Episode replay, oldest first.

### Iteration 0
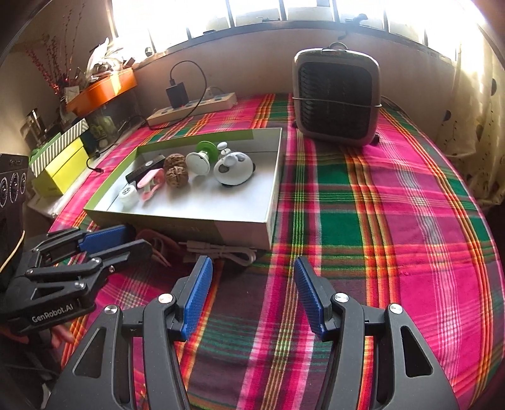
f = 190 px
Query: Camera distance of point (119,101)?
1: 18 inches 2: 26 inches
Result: 1
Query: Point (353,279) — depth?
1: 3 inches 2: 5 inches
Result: 2

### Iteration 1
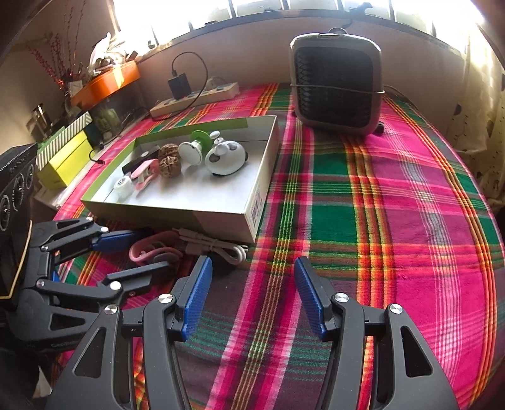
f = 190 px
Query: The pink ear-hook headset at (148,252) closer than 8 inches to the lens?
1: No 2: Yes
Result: 2
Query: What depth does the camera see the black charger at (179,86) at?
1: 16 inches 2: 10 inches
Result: 1
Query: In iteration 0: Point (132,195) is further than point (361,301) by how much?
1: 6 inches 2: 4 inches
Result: 2
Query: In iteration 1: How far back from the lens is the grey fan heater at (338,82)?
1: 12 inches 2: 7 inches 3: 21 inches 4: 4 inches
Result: 2

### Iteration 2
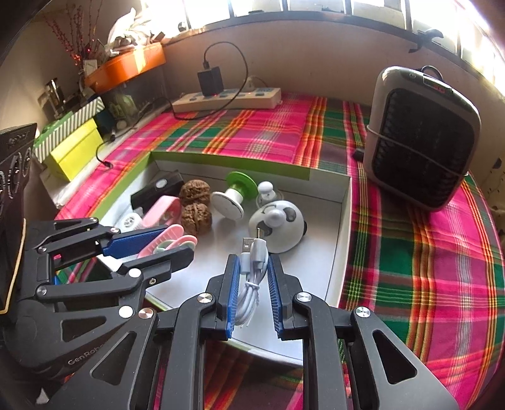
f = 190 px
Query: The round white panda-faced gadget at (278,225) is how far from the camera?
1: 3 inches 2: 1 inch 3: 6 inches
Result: 3
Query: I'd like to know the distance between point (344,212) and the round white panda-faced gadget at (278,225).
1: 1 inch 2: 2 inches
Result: 2

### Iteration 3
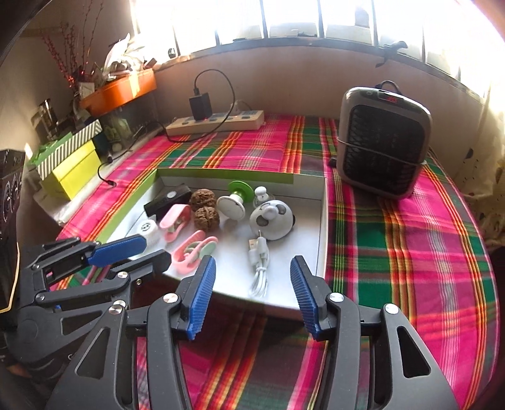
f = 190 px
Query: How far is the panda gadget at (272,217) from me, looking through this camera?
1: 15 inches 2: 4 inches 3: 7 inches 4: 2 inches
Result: 3
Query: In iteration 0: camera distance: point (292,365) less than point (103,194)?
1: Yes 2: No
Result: 1
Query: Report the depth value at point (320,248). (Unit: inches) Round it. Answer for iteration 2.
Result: 6 inches
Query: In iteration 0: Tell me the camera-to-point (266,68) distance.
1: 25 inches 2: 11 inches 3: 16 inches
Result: 3
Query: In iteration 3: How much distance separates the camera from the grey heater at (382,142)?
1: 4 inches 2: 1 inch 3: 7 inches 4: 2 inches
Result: 3
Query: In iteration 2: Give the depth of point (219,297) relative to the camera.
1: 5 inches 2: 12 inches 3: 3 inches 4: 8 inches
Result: 3
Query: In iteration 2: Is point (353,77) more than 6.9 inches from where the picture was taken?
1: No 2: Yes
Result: 2
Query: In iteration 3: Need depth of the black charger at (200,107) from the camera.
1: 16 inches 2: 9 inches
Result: 1
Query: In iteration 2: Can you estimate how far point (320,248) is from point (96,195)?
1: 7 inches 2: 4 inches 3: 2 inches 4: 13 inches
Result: 4
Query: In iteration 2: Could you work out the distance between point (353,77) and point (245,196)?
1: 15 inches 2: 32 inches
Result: 1
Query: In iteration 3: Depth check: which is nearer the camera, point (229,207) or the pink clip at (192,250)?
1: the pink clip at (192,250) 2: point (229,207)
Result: 1
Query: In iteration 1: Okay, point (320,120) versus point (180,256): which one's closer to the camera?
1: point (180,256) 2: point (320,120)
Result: 1
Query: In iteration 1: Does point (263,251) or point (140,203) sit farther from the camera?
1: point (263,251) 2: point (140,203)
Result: 2
